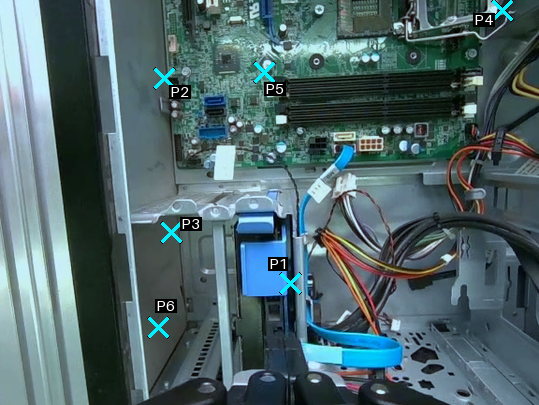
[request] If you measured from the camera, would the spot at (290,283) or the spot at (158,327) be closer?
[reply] the spot at (290,283)
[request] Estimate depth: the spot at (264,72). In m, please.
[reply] around 0.297 m
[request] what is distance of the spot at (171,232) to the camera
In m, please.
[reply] around 0.305 m
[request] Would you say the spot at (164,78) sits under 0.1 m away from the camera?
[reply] no
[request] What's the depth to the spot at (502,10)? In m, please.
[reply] around 0.262 m
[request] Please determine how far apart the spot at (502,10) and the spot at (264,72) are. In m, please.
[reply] around 0.172 m
